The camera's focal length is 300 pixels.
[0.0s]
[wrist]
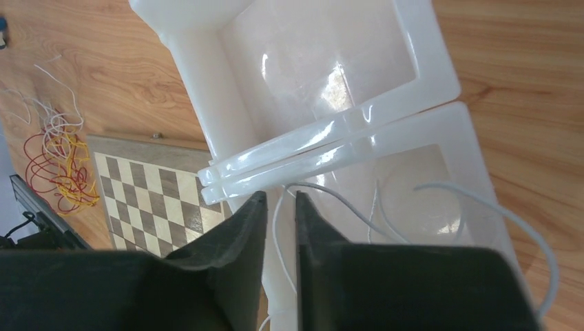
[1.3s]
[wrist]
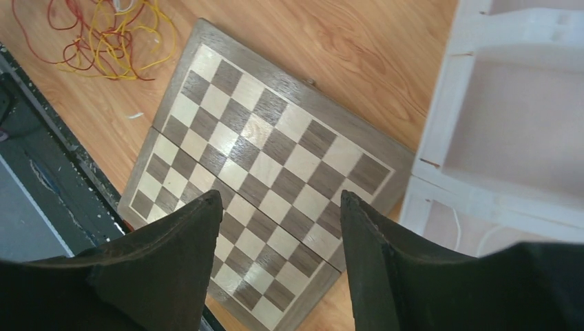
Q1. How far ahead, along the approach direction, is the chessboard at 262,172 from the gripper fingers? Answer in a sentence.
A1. That'd be 12.1 centimetres.

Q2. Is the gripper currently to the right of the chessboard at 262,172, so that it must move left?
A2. Yes

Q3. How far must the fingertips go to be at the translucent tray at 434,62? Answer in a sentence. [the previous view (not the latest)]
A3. I'd put it at 9.2 centimetres.

